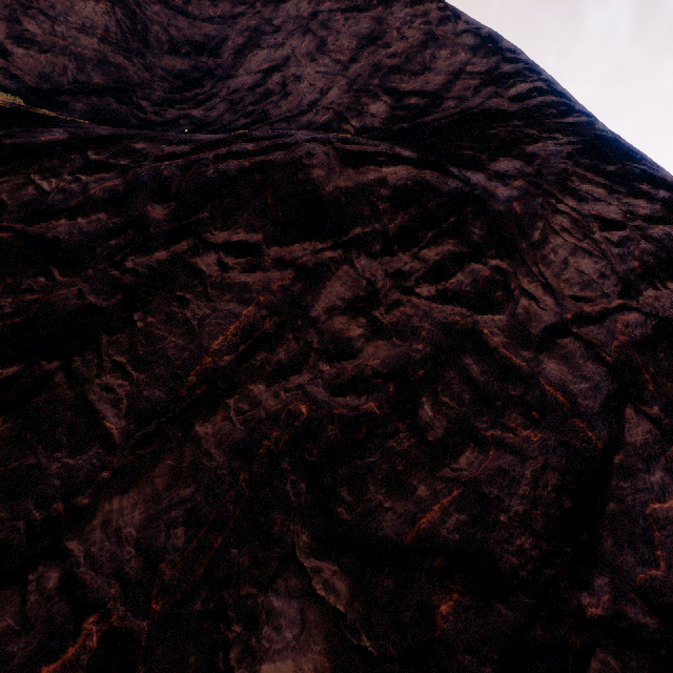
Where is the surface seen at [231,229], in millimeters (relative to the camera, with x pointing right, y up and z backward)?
(-764, 779, -2457)

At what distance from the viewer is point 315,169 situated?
265 centimetres

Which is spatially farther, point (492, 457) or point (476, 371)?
point (476, 371)

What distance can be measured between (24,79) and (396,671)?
8.56 meters

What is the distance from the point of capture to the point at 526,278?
7.77 ft

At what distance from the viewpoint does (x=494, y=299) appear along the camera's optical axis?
2234mm

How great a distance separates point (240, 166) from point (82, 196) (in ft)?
3.98

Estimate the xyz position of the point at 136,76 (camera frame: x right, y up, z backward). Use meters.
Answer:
(-3.83, 4.98, -6.44)

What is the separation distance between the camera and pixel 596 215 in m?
2.88

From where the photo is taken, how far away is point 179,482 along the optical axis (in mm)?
1519

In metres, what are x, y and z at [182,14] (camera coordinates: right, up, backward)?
(-3.31, 6.92, -7.22)

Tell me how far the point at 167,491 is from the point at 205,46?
29.7 ft

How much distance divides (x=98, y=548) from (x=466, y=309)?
2.22 meters

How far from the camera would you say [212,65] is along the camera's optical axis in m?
6.92

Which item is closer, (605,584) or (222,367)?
(605,584)

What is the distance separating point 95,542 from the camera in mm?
1349

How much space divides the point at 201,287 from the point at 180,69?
7300mm

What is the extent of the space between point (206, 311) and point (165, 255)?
597mm

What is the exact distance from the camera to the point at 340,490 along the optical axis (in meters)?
1.53

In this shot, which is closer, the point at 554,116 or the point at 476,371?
the point at 476,371

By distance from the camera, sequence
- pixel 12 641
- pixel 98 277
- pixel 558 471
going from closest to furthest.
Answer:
pixel 12 641 → pixel 558 471 → pixel 98 277

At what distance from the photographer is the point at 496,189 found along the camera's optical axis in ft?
9.56

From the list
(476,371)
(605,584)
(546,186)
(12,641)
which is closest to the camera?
(12,641)
